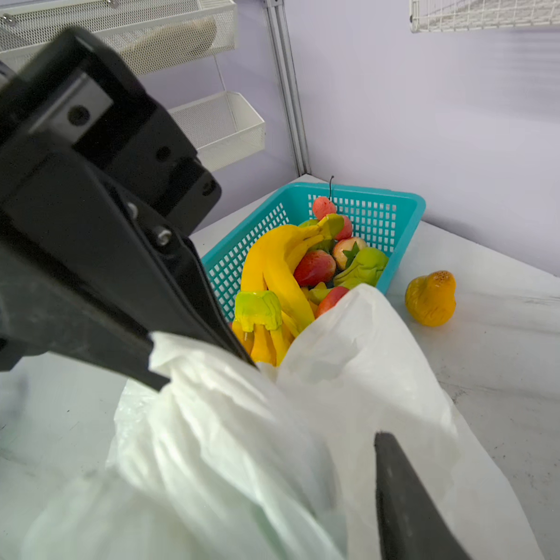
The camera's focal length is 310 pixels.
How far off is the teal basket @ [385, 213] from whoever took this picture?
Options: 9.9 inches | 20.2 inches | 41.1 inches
20.2 inches
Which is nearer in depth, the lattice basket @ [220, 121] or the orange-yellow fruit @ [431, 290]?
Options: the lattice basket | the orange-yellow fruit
the orange-yellow fruit
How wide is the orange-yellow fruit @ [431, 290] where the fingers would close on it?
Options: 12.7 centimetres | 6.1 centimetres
6.1 centimetres
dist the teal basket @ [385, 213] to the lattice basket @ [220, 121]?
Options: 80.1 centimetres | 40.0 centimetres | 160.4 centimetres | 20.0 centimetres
40.0 centimetres
